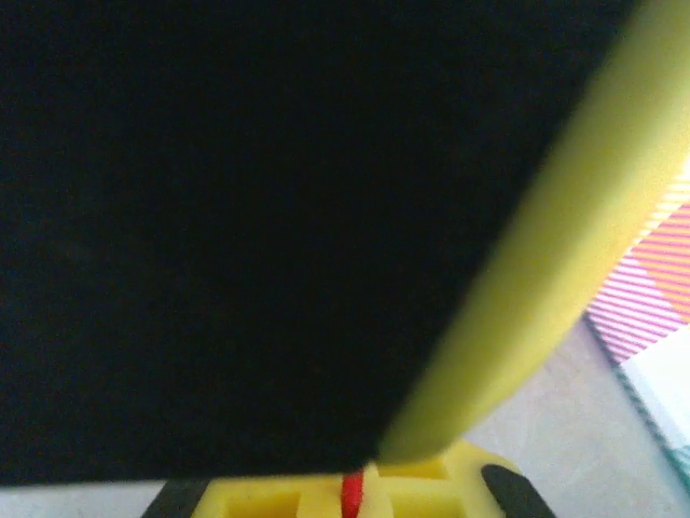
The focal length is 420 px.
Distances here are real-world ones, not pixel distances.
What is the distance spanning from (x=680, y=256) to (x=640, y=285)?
0.049 m

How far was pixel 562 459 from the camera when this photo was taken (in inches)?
14.58

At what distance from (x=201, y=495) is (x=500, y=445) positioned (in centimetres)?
37.2

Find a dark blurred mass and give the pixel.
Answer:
[237,216]

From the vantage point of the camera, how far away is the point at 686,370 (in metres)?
0.387

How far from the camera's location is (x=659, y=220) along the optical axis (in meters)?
0.406

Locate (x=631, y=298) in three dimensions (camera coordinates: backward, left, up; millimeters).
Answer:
(-436, -303, -39)

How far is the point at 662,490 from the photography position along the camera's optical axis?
36.8 cm

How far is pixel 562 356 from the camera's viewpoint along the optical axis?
437mm

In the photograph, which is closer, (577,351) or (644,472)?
(644,472)

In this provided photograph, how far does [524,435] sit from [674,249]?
22.4cm

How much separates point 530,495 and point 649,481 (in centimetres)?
43.3

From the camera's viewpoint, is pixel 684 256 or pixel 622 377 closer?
pixel 684 256

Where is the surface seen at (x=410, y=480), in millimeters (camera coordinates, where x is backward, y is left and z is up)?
(-65, -11, -34)

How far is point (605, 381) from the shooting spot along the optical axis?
42.6 cm

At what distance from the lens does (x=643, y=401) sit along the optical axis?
428mm

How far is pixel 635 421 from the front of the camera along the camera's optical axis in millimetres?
407
